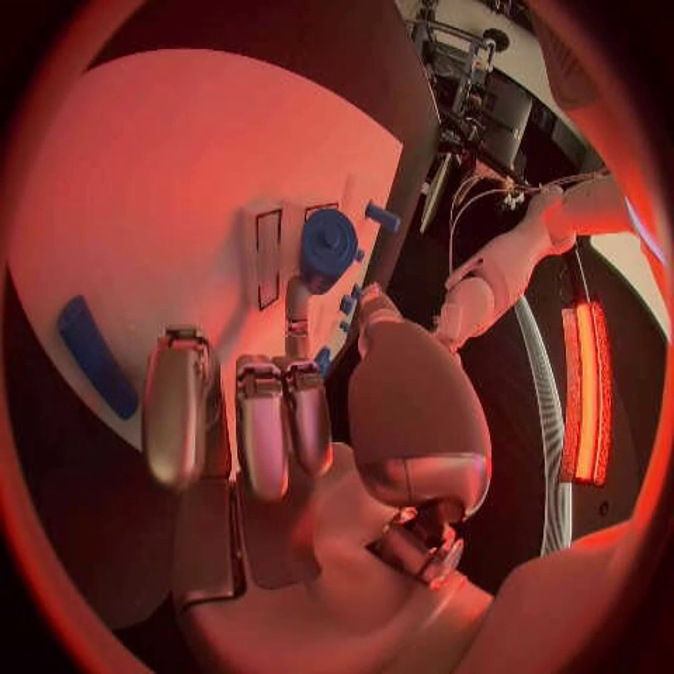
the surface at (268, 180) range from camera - 9 cm.
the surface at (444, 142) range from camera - 44 cm.
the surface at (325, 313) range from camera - 27 cm.
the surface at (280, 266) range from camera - 12 cm.
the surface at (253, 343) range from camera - 16 cm.
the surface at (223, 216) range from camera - 8 cm.
